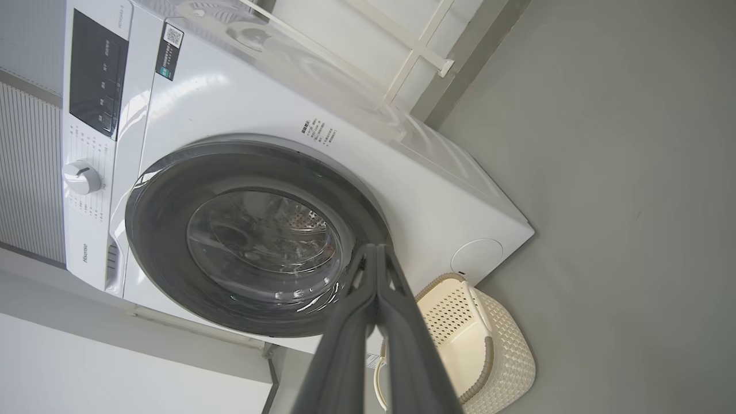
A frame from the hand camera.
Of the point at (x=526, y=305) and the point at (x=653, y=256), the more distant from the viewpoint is the point at (x=526, y=305).
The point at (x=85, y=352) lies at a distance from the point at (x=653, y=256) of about two thousand one hundred seventy-six millimetres.
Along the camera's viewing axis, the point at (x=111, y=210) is four hundred seventy millimetres out.
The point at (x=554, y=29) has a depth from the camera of seven hundred fifty-eight millimetres.
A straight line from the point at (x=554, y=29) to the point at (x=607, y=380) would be eight hundred forty-eight millimetres long.
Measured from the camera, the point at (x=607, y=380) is three hundred fifty millimetres away.
